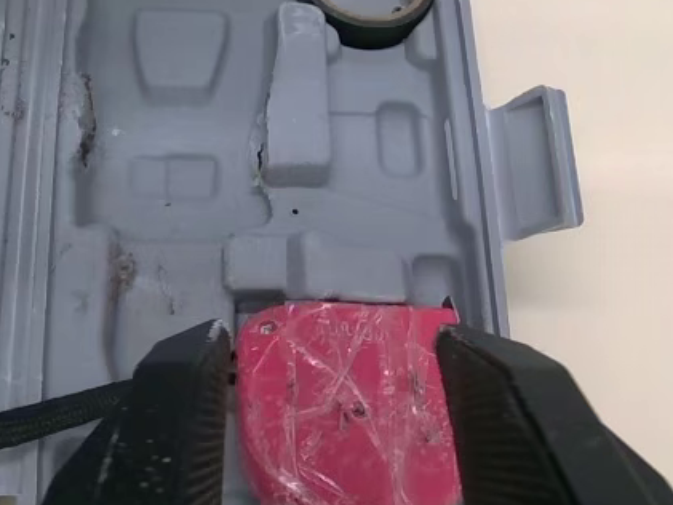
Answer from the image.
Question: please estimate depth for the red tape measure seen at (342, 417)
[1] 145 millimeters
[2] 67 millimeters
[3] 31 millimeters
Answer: [1] 145 millimeters

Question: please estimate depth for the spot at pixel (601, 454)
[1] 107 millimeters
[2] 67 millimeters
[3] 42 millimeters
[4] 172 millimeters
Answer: [2] 67 millimeters

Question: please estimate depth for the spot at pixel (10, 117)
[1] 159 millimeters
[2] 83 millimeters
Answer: [1] 159 millimeters

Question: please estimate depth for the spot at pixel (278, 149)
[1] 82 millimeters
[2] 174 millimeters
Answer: [2] 174 millimeters

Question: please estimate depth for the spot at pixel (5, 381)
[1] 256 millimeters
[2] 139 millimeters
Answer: [2] 139 millimeters

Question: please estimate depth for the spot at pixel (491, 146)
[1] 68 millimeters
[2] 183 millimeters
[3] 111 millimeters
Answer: [2] 183 millimeters

